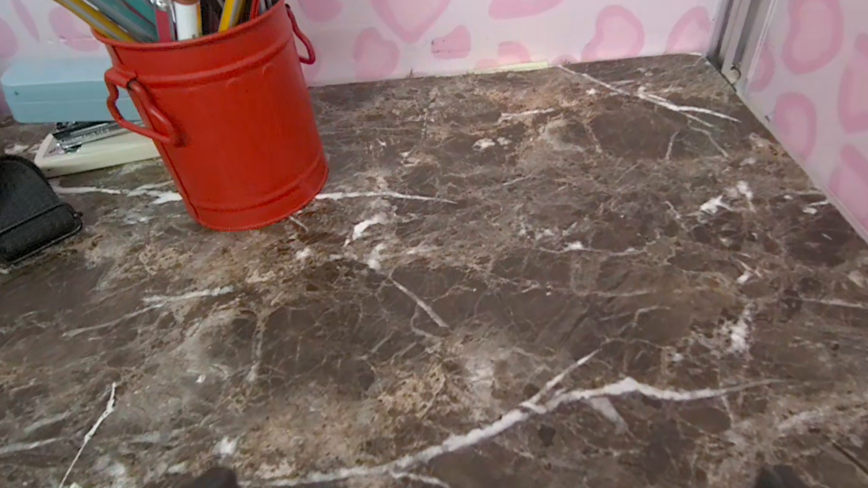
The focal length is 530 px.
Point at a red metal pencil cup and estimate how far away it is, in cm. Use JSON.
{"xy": [221, 87], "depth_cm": 27.3}
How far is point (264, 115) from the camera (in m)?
0.295
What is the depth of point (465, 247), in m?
0.316
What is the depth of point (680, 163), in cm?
37.3
